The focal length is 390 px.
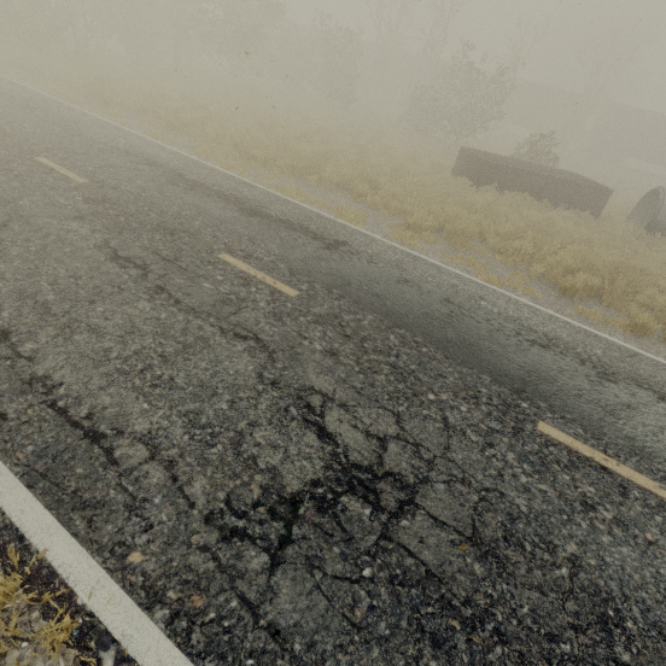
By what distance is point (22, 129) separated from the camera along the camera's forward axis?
29.4 feet

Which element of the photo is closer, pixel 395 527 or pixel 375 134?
pixel 395 527

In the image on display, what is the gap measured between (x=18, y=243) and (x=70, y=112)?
8729mm

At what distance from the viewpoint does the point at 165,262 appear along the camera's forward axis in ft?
18.3

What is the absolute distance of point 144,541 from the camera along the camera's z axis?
9.09ft

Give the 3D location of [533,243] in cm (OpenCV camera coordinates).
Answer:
(529, -237, 991)

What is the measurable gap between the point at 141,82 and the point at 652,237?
898 inches

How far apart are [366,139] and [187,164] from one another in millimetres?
11724

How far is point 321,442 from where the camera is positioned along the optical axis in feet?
11.9

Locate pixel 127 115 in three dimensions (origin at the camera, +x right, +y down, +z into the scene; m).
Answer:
(-7.16, -7.61, 13.44)

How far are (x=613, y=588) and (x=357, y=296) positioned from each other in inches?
168

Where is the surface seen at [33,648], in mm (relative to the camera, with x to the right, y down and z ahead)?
(-1723, 1813, 2348)

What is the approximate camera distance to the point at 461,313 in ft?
20.4

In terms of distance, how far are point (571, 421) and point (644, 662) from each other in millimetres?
2321

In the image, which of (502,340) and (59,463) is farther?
(502,340)

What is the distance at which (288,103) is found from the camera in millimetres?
23930

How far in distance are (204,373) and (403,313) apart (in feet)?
10.00

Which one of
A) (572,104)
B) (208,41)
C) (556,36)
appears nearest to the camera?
(208,41)

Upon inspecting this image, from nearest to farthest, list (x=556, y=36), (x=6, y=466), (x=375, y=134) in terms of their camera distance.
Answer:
(x=6, y=466) < (x=375, y=134) < (x=556, y=36)

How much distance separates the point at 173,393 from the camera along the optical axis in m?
3.77

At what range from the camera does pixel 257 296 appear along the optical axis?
534 cm

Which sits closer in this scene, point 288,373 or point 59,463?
point 59,463

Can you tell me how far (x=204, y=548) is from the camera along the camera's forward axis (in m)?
2.79
